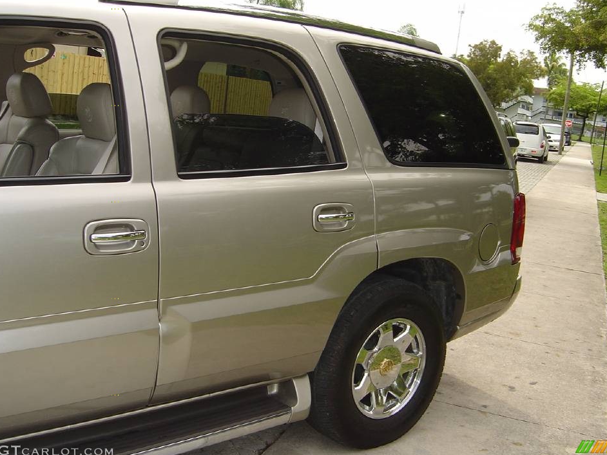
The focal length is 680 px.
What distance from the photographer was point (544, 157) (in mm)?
31271

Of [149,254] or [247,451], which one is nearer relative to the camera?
[149,254]

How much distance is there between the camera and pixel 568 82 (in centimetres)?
4145

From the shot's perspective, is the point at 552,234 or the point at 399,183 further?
the point at 552,234

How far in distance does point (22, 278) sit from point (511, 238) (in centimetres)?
270

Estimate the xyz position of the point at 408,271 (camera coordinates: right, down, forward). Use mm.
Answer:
(548, 233, 3545)

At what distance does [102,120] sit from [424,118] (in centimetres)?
156

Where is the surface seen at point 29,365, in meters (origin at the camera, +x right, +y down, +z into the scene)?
(-0.86, 0.43, 2.14)

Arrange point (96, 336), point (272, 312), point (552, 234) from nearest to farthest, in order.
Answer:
point (96, 336) < point (272, 312) < point (552, 234)

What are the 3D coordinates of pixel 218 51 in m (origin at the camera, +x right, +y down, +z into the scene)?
(-0.41, -0.85, 3.27)

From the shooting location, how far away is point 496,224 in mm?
3695

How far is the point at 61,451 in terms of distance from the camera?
2.33 m

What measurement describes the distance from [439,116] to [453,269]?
81 cm

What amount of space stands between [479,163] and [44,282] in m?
2.43

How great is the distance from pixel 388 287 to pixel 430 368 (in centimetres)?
60

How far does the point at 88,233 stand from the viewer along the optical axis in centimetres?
220

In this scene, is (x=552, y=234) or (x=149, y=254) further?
(x=552, y=234)

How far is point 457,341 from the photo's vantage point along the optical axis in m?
5.28

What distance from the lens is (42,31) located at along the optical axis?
324 centimetres

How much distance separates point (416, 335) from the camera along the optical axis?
133 inches

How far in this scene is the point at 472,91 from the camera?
3.81 m

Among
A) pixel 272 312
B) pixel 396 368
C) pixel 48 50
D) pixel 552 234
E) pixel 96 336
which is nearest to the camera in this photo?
pixel 96 336

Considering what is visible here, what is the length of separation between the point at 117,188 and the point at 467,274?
199 cm
